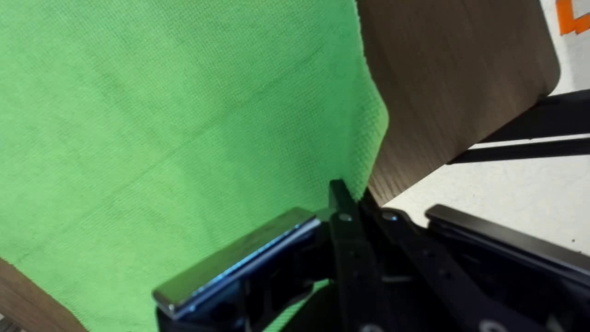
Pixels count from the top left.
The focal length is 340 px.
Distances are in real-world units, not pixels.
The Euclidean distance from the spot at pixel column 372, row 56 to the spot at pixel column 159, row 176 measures 0.168 m.
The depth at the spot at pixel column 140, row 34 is 0.200 m.
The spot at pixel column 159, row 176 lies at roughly 0.232 m from the camera.
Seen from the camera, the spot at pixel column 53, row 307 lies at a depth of 0.254 m.
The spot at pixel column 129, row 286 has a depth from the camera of 0.258 m.
